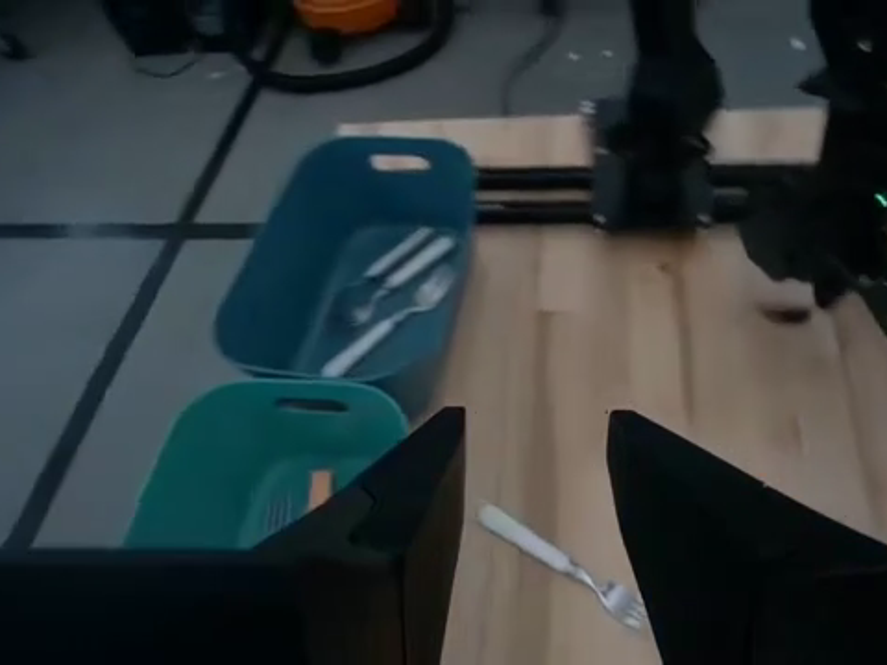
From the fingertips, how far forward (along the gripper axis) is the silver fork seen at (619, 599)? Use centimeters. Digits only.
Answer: 26.3
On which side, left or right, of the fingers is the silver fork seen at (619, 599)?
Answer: right
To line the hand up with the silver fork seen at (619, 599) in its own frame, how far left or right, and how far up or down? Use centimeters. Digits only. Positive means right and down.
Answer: [8.5, 28.7]
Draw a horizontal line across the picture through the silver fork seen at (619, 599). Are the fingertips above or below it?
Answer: above
